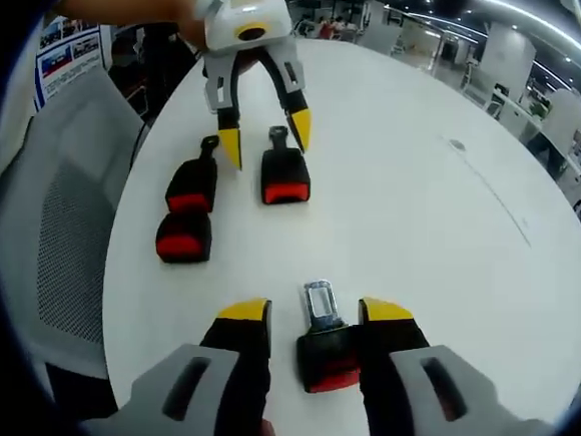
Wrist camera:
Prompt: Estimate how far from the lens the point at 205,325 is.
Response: 5.9 inches

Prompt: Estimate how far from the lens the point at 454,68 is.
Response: 107.7 inches

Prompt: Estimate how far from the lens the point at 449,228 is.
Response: 8.3 inches

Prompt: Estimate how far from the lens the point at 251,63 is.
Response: 7.4 inches

